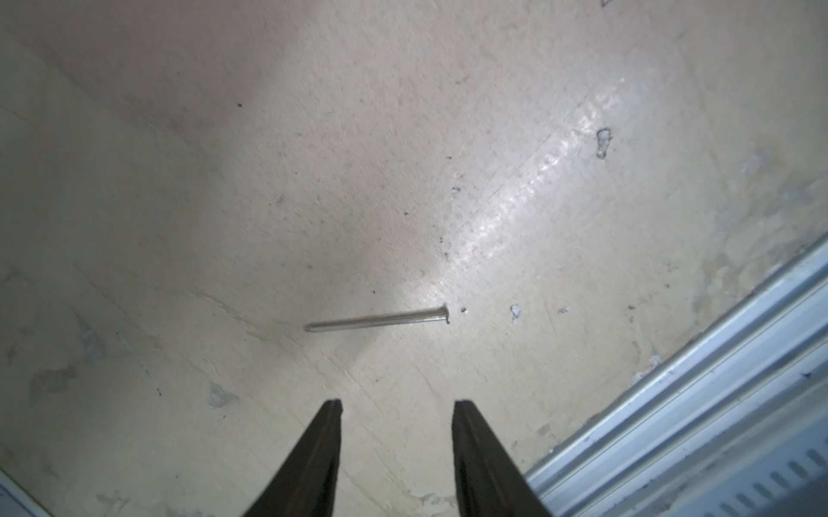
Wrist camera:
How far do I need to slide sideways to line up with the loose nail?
left 13mm
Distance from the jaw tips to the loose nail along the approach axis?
53mm
